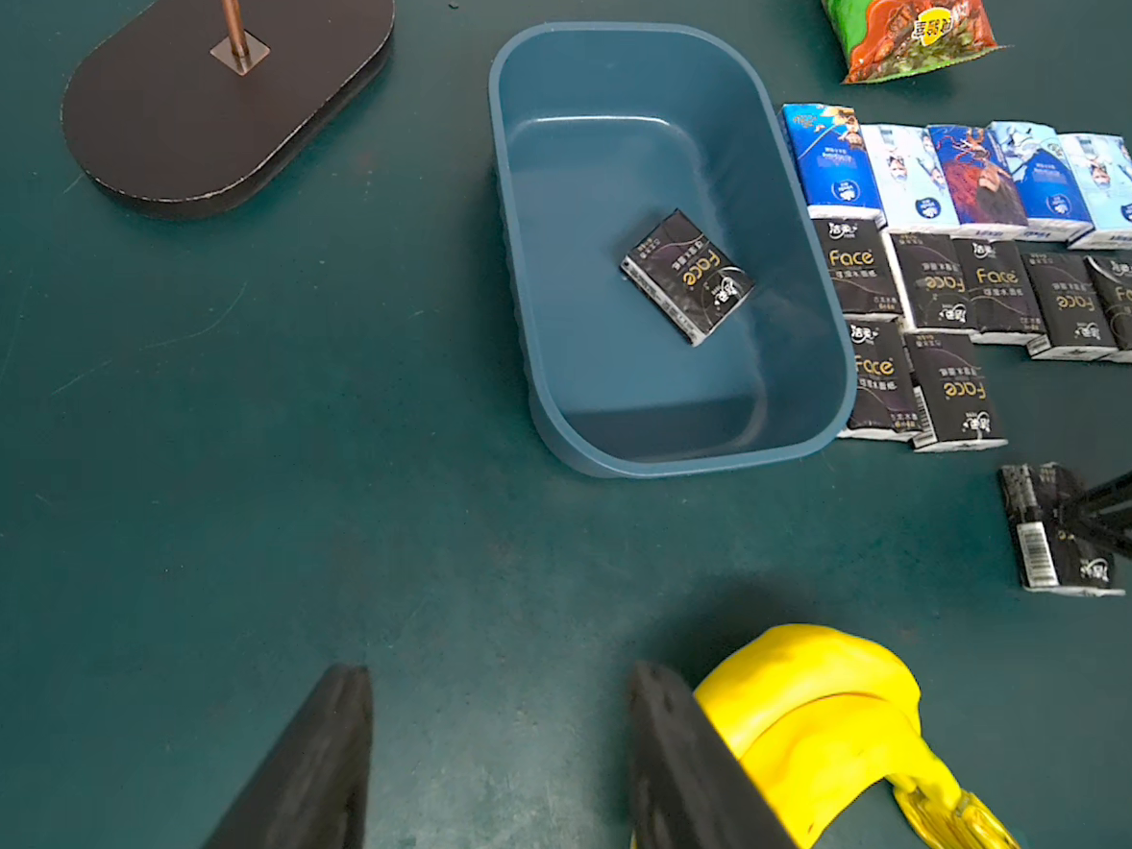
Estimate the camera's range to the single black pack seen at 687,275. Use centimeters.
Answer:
Around 36.7 cm.
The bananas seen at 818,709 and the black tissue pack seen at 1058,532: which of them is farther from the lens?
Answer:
I'd go with the black tissue pack.
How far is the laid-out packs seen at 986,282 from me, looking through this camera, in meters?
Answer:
Somewhere near 0.394 m.
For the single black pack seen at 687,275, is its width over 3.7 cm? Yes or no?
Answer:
Yes
